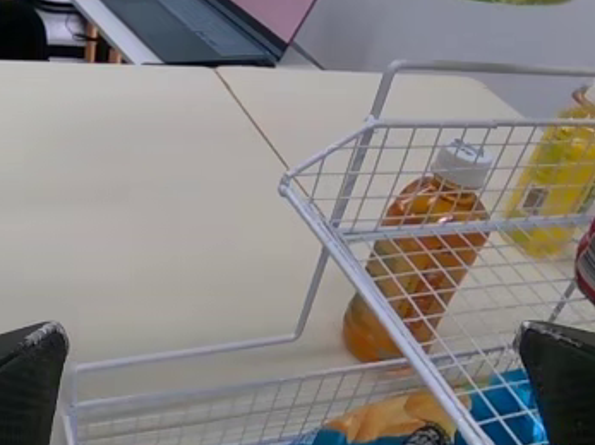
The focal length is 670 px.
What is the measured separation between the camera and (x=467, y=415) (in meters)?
0.209

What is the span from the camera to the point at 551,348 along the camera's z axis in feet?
0.318

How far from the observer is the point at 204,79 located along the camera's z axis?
780mm

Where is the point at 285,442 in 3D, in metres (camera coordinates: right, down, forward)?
(-0.007, 0.124, 0.369)

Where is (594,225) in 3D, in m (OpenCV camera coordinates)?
(0.121, 0.002, 0.285)

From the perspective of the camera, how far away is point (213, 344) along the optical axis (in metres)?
0.423

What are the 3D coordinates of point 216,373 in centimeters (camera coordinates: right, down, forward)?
(-5.0, 9.5, 40.9)

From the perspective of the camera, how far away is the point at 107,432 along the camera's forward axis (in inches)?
14.02

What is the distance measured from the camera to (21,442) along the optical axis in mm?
77

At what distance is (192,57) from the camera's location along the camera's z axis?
1107 millimetres

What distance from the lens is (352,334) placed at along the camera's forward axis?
1.433ft

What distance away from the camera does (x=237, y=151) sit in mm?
652
